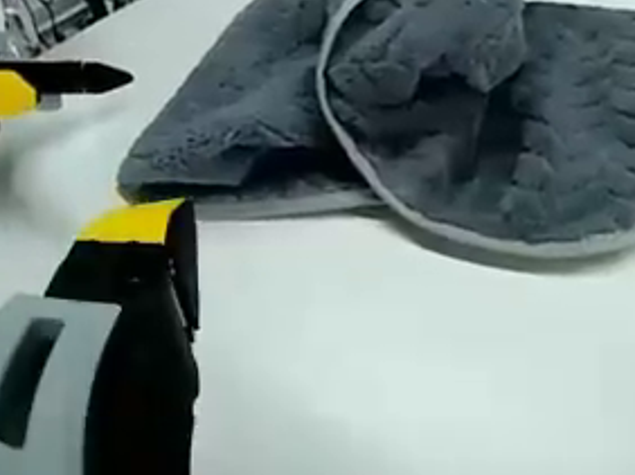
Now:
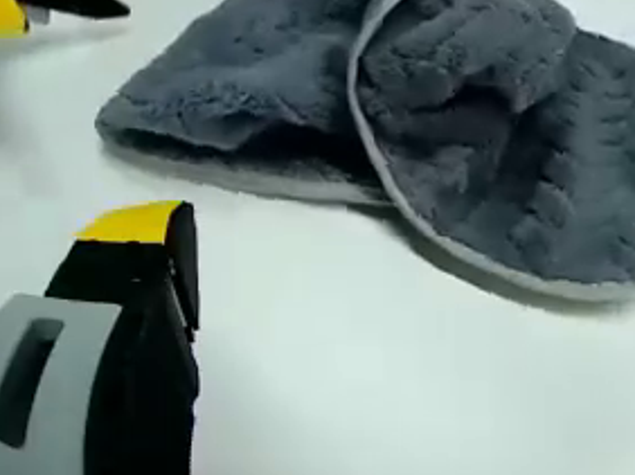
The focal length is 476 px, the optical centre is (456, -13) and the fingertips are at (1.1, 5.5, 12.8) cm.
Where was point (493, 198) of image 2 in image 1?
[477, 177]
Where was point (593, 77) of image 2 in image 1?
[566, 45]
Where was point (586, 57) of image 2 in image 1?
[557, 27]
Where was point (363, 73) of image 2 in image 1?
[330, 86]
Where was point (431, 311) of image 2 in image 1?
[427, 293]
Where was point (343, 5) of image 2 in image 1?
[313, 30]
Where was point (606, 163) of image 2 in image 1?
[587, 123]
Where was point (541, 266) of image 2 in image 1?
[530, 232]
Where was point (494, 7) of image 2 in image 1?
out of view
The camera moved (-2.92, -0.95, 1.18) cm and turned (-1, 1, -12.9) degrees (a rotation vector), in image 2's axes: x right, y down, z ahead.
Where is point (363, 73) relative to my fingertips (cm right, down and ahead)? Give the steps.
Same point in image 1: (330, 86)
Lens distortion: small
Without the rotation = (330, 86) rotated by (1, -1, 12.9) degrees = (303, 46)
Shift in x = 303 − 363 = -60 px
Pixels from centre = 303 − 456 = -153 px
Depth = (focal length × move right − pixels from centre × move ahead) / shift = (476 × (-2.92) − (-153) × 1.18) / (-60) = (-1389.92 − (-180.54)) / (-60) = -1209.38 / (-60) = 20.2 cm
Right of the camera = (x − centre x) × depth / focal length = (363 − 456) × 20.2 / 476 = -3.9 cm
Down from the camera = (y − centre y) × depth / focal length = (73 − (-13)) × 20.2 / 476 = 3.6 cm
From the fingertips = (right, down, depth) − fingertips = (-3.9, 3.6, 20.2) − (1.1, 5.5, 12.8) = (-5.0, -1.9, 7.4) cm
Between the fingers? no
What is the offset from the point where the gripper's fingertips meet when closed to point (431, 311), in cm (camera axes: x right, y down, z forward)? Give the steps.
Same point in image 1: (427, 293)
Lens distortion: too large to triangulate
Depth ≈ 14.4 cm
Right of the camera ≈ -0.9 cm
Down from the camera ≈ 11.8 cm
From the fingertips = (right, down, depth) − fingertips = (-0.9, 11.8, 14.4) − (1.1, 5.5, 12.8) = (-2.0, 6.3, 1.6) cm
Between the fingers? no
